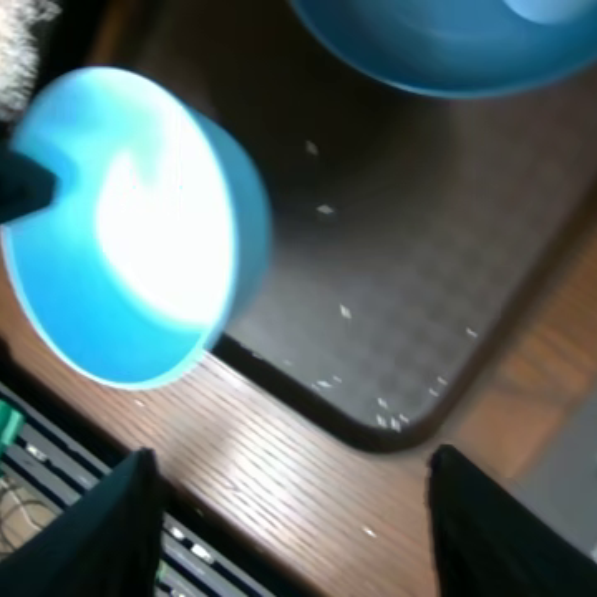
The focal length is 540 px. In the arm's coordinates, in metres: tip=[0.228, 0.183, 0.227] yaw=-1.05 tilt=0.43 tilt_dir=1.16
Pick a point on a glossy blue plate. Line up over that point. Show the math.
Glossy blue plate: pixel (448, 48)
Spot straight below the gripper: (389, 321)
Offset right in the picture ≈ 0.030 m
Offset up in the picture ≈ 0.152 m
Picture right, in the arm's axes = (cos(yaw), sin(yaw)) = (cos(-1.05), sin(-1.05)) = (0.498, -0.867)
Picture up, in the arm's axes = (-sin(yaw), cos(yaw)) = (0.867, 0.498)
Move = offset right × picture right + offset up × picture up = 0.030 × (0.498, -0.867) + 0.152 × (0.867, 0.498) = (0.147, 0.050) m
Goal = tip + move = (0.228, 0.183) + (0.147, 0.050) = (0.375, 0.233) m
Length of the move = √(0.147² + 0.050²) = 0.155 m
Lined up before the move (within 0.02 m)? 0.155 ≥ 0.02, so no
